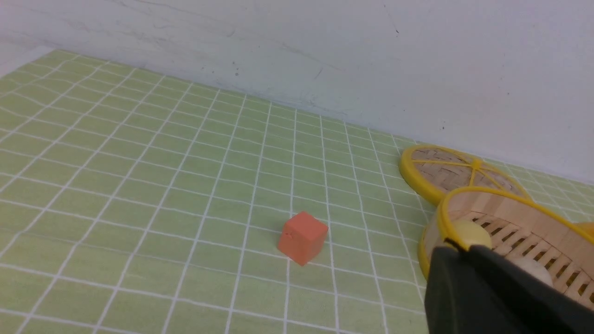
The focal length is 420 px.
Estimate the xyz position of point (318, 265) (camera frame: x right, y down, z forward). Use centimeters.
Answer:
(1.9, 9.8, 44.3)

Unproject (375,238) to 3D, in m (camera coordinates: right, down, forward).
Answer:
(0.091, 0.081, 0.511)

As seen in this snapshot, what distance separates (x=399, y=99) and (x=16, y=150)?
589 millimetres

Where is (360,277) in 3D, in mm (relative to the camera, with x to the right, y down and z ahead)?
(64, 112, 446)

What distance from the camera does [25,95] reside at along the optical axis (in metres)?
0.559

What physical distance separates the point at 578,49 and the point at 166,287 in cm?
76.3

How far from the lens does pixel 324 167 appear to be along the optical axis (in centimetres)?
62.6

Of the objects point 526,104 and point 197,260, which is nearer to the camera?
point 197,260

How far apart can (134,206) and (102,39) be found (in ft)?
1.262

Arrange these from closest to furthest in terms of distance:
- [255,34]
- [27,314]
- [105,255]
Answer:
[27,314], [105,255], [255,34]

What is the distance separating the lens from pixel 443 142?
32.06 inches

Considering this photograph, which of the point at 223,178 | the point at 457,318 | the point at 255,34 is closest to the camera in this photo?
the point at 457,318

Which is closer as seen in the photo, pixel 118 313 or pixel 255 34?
pixel 118 313

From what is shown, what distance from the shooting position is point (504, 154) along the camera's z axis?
2.725 feet

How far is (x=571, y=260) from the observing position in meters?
0.500

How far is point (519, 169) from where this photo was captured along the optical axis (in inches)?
32.70

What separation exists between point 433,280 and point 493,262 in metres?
0.016

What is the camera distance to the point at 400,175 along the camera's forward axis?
67.1cm

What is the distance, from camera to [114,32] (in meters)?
0.685

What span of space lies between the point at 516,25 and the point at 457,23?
10.1 centimetres

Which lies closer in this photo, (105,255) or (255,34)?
(105,255)

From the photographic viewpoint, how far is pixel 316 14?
0.680 metres

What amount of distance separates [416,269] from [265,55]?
0.432 meters
